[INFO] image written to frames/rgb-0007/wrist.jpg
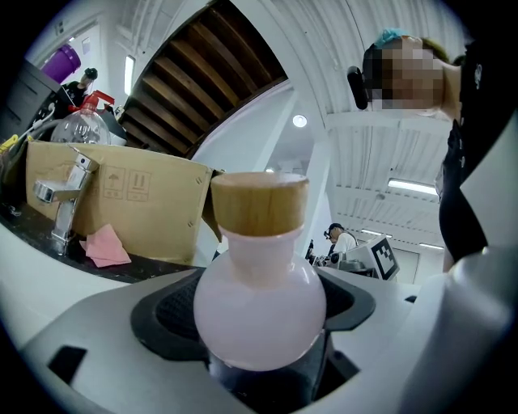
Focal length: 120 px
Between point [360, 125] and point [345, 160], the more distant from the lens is point [345, 160].
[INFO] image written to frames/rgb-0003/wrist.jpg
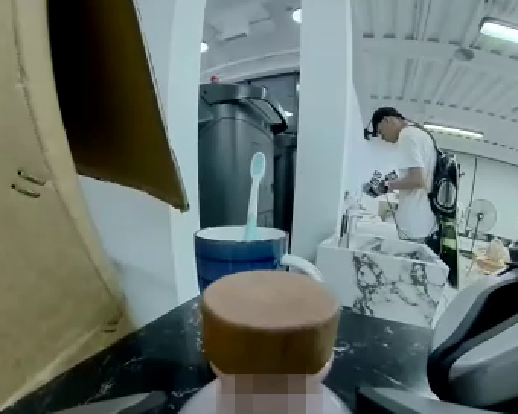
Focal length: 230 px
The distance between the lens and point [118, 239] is 0.60 m.
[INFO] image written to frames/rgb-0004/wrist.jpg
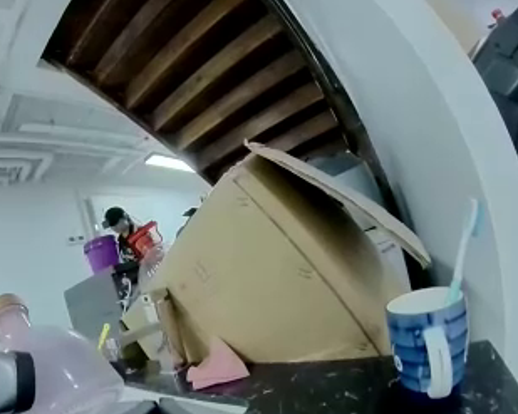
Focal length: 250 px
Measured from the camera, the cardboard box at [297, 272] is 0.34 m away.
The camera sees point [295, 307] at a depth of 0.35 m.
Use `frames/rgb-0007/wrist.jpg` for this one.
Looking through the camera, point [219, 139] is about 1.58 m away.
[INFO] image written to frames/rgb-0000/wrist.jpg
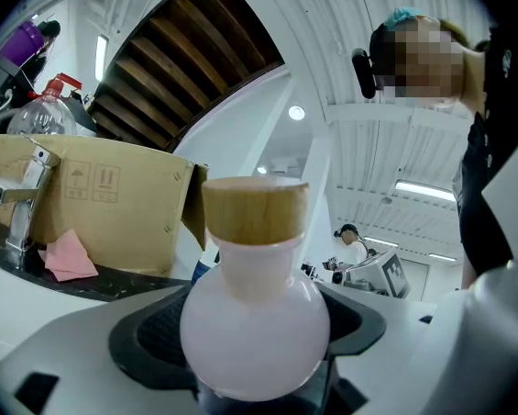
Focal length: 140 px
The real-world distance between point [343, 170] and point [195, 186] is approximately 2.90 m.
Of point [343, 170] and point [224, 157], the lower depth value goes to point [224, 157].
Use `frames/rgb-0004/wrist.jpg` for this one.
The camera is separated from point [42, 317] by 1.58 m.
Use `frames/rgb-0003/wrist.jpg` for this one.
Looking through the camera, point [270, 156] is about 1.06 m away.
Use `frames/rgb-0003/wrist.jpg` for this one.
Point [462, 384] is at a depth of 0.05 m.
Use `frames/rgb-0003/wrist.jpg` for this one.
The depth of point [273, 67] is 4.44 m.
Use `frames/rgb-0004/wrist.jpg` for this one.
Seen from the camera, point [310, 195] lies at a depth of 0.42 m.
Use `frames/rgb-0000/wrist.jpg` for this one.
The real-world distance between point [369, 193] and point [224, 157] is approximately 3.16 m.
